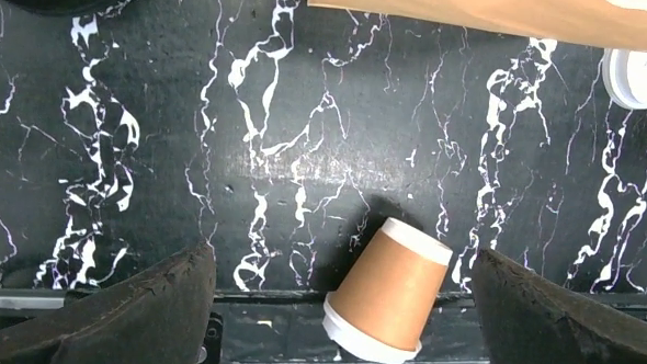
Operator: length the cup at (378, 308) please
1. 0.354 m
2. 0.163 m
3. 0.110 m
4. 0.240 m
Robot: 3
Operator: Give me the direct distance from the white lid at (355, 341) to the cup at (378, 308).
1. 0.031 m
2. 0.015 m
Robot: 1
Operator: Estimate the cup at (378, 308)'s real width, not how big it looks in the image.
1. 0.072 m
2. 0.024 m
3. 0.041 m
4. 0.127 m
Robot: 1
Operator: How far does the camera sit from the white lid at (355, 341)?
1. 0.096 m
2. 0.368 m
3. 0.188 m
4. 0.049 m
Robot: 2
